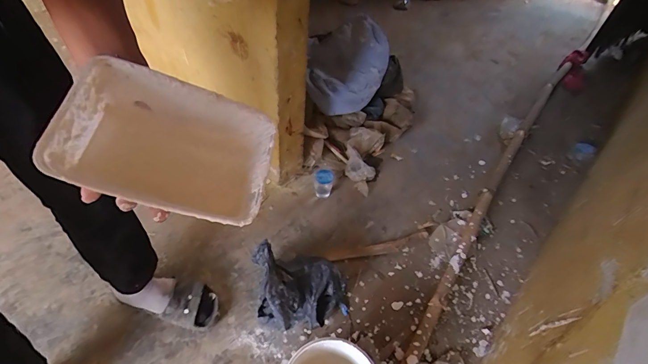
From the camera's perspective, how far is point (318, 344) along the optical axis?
0.675 metres

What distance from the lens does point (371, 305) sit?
0.898m

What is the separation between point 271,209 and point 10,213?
0.821 m

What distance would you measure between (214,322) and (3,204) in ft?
2.842

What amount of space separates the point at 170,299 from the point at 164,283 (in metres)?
0.056

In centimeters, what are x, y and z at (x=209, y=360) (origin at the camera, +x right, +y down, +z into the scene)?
(-26.0, 40.7, 78.7)

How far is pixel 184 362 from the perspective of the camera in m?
0.781

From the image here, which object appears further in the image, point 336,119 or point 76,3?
point 336,119

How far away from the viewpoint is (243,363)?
0.786 meters

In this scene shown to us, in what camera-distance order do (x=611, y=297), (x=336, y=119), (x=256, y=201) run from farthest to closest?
(x=336, y=119) > (x=611, y=297) > (x=256, y=201)

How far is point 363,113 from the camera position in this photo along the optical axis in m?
1.225

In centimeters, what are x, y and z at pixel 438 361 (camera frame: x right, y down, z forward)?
(26.7, 42.0, 80.6)

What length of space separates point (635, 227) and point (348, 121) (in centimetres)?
85.0

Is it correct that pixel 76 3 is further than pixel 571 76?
No

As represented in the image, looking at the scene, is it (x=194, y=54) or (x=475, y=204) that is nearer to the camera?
(x=194, y=54)

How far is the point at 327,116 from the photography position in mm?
1193

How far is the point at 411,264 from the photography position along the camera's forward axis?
38.82 inches

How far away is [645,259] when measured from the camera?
0.450 metres

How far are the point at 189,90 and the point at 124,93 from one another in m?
0.060

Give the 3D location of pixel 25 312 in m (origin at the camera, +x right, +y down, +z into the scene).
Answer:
(-0.706, 0.309, 0.816)

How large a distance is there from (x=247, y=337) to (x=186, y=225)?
400mm

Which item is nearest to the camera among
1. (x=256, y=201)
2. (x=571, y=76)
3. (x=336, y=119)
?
(x=256, y=201)

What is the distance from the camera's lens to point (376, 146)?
124.1cm
